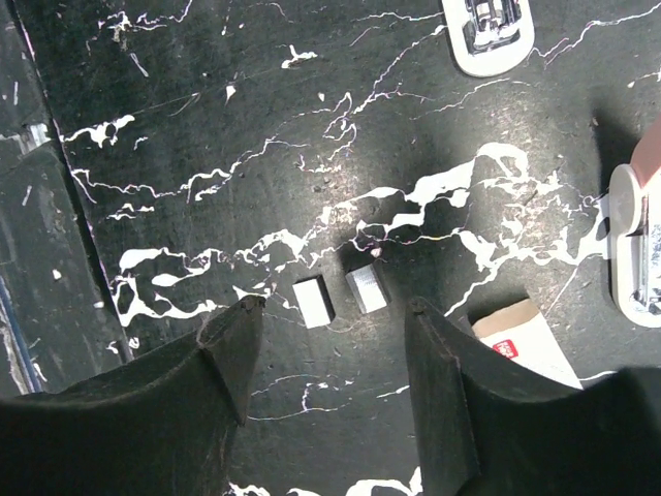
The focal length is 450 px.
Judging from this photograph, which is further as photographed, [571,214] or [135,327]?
[135,327]

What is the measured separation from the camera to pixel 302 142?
20.1 cm

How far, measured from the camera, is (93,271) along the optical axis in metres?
0.246

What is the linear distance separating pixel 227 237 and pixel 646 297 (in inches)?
7.20

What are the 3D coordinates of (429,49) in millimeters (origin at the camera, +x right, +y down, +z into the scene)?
(40, -81, 180)

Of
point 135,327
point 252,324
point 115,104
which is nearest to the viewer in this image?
point 252,324

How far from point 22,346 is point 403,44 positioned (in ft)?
0.875

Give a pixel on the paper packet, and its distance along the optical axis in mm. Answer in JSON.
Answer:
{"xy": [524, 339], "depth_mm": 172}

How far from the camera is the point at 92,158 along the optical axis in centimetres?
23.0

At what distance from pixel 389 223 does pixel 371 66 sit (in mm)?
67

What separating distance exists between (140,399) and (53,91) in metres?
0.221

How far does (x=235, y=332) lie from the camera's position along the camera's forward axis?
109mm

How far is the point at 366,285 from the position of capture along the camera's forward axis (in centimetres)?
20.6

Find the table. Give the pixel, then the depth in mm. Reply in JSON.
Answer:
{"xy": [174, 124], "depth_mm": 216}

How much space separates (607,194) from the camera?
17.3cm

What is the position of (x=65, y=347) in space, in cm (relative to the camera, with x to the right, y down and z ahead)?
(-15.1, 5.7, 26.2)

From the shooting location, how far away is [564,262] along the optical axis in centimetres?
18.2

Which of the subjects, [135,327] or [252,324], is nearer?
[252,324]

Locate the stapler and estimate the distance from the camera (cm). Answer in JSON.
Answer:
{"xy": [485, 23], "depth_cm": 16.8}

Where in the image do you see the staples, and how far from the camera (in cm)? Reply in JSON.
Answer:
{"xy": [367, 290], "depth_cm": 20.6}

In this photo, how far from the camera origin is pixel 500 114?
0.585 feet
